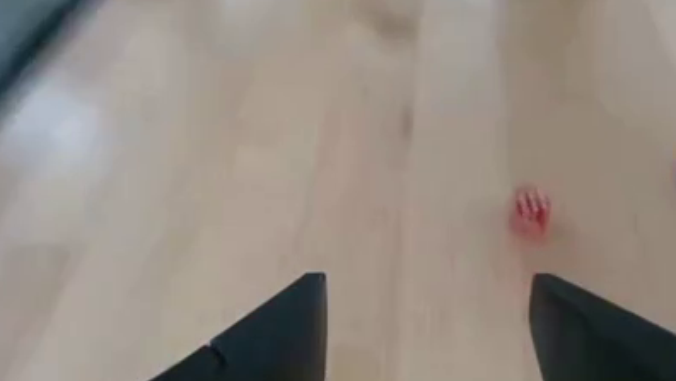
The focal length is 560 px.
Could you estimate how far point (400,101) is from the camera (mm)?
That's 297 millimetres.

How far is point (400,101) to point (163,98) (mm)?
That's roughly 135 millimetres.

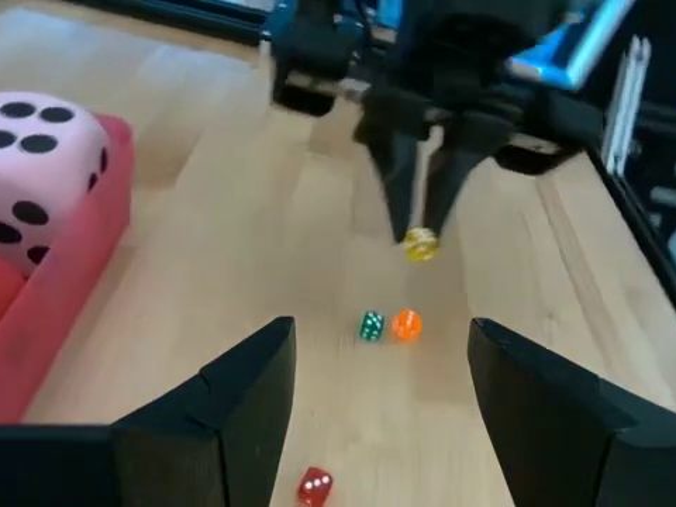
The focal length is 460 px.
Could you estimate how far point (185,21) is from the camera (mm)?
That's 541 millimetres.

How far is point (183,134) to point (402,116) (mm)?
That's roughly 223 millimetres.

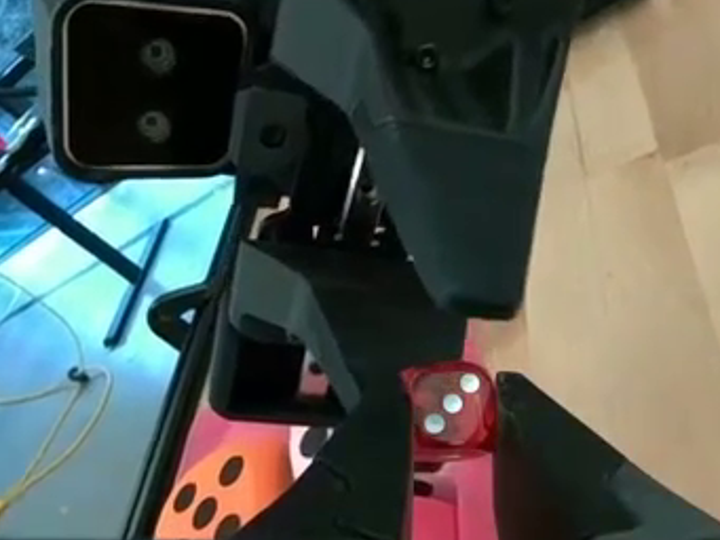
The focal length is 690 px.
Could you estimate how far point (332,528) is from the camera (mm)?
That's 60 millimetres.

How far is point (324,64) to point (275,117) (mm)?
That's roughly 33 millimetres.

